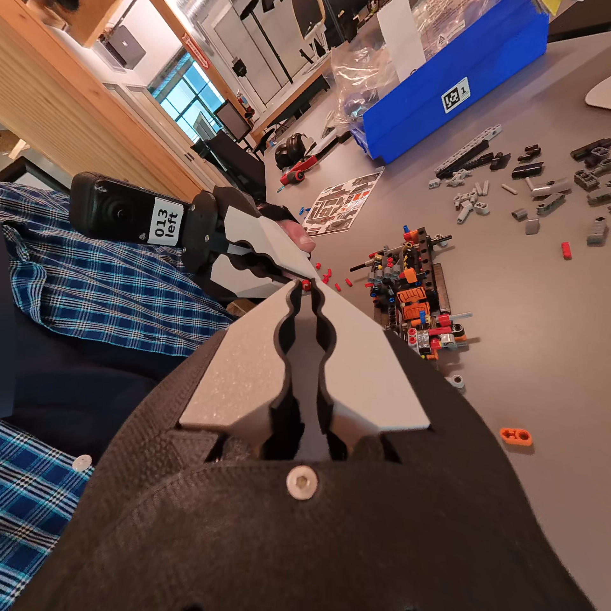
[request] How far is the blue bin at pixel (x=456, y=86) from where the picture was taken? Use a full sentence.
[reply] Seen from the camera, the blue bin at pixel (x=456, y=86) lies at a depth of 41.2 cm.
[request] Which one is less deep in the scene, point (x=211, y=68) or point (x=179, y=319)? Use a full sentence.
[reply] Of point (x=179, y=319) and point (x=211, y=68), the one nearer the lens is point (x=179, y=319).
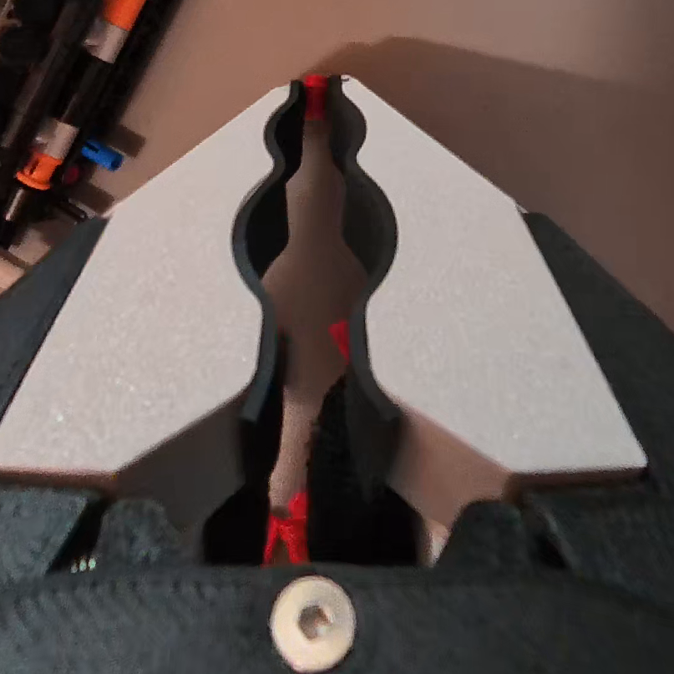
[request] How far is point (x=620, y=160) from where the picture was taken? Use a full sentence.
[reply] Seen from the camera, point (x=620, y=160) lies at a depth of 14.1 cm.
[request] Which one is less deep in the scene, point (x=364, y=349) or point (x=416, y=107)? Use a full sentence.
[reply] Of point (x=416, y=107) and point (x=364, y=349), the one nearer the lens is point (x=364, y=349).
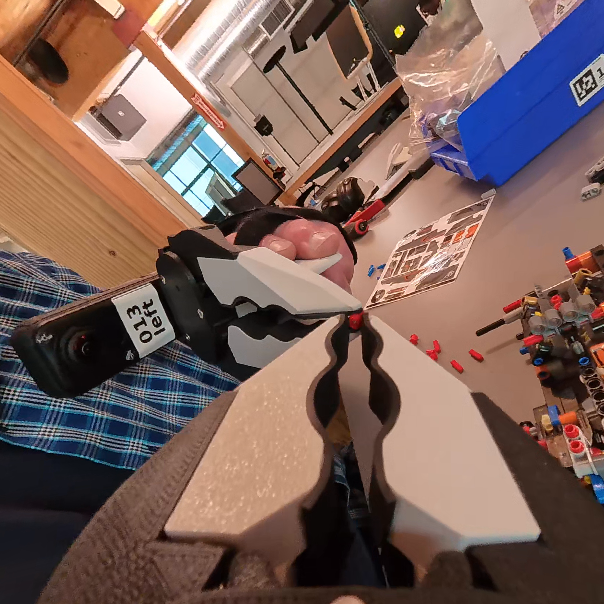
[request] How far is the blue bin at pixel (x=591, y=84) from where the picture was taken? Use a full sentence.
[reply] Seen from the camera, the blue bin at pixel (x=591, y=84) lies at a depth of 43.2 cm.
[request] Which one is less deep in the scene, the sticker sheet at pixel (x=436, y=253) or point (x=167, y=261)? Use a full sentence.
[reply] Of point (x=167, y=261) and the sticker sheet at pixel (x=436, y=253), the one nearer the lens is point (x=167, y=261).
